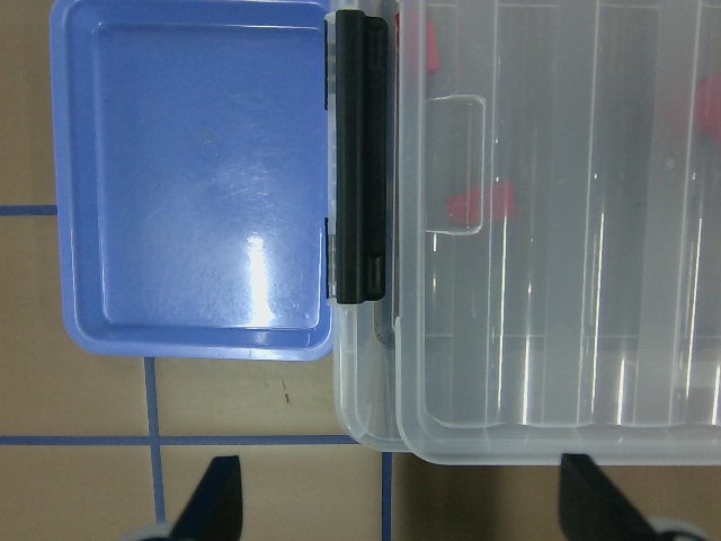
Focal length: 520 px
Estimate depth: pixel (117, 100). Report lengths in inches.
19.2in from the camera.
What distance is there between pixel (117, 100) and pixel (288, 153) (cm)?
approx 16.7cm
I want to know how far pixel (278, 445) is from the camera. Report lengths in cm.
About 53.8cm.
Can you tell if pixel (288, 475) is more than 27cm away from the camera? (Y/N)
Y
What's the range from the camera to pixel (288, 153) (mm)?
I'd say 493mm.
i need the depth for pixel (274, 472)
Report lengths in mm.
543mm from the camera.
